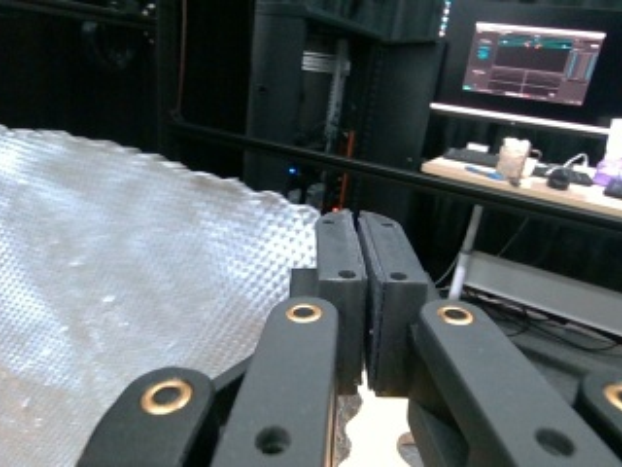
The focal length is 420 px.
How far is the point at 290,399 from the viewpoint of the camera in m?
0.052

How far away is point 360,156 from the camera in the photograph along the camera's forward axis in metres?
2.012

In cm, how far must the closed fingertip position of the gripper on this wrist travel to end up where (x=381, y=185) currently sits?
168.6

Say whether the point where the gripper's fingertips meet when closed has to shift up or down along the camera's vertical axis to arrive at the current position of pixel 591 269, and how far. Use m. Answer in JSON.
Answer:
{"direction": "down", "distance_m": 0.137}

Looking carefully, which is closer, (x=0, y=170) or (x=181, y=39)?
(x=0, y=170)

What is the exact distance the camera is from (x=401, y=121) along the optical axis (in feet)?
5.266

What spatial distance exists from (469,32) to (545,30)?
0.223 m

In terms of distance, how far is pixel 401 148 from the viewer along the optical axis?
1592 millimetres

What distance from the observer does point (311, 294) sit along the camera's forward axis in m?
0.088

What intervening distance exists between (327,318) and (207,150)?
1.562 metres

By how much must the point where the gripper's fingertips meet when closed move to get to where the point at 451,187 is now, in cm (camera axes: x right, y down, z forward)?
(32.3, -11.7, 88.1)

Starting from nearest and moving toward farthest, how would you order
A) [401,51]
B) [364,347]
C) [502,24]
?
1. [364,347]
2. [502,24]
3. [401,51]

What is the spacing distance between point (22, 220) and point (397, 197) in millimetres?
1504

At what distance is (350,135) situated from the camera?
2.022 metres

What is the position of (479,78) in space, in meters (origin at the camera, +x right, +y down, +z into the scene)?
(0.559, -0.514, 1.385)

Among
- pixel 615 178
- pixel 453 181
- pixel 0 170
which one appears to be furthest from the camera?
pixel 615 178

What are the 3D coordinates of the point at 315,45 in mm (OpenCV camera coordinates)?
(22, -819, 1838)

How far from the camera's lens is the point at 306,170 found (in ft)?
6.664

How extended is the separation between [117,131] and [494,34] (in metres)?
1.235

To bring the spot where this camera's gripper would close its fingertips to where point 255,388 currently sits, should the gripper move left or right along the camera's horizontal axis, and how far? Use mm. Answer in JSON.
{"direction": "left", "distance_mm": 18}

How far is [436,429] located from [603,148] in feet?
5.374

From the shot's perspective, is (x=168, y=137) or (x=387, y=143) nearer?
(x=168, y=137)

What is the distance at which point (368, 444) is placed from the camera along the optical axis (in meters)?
0.415

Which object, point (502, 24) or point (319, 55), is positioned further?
point (319, 55)

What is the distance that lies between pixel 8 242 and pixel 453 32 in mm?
1503

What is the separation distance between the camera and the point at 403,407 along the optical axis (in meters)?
0.466

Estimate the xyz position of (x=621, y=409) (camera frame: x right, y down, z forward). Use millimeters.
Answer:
(39, 22, 52)
